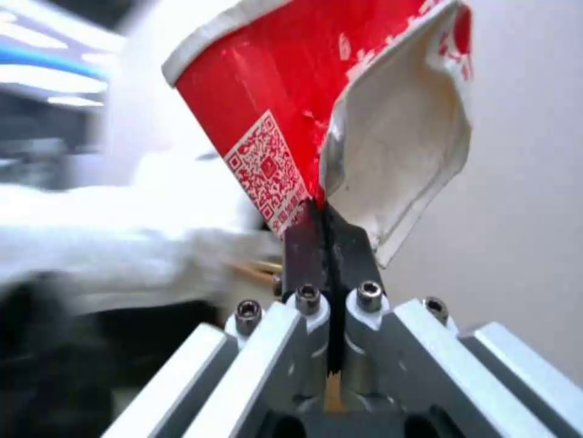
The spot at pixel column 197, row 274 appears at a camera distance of 96 cm.
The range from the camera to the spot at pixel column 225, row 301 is 110 cm.
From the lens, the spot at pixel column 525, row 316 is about 78 cm away.
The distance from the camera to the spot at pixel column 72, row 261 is 78 cm.
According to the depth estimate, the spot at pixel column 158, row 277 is 90 cm from the camera.
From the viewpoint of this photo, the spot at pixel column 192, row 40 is 11 cm away.
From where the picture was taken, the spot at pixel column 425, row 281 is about 98 cm away.
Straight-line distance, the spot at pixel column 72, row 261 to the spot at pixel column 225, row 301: 48 cm.
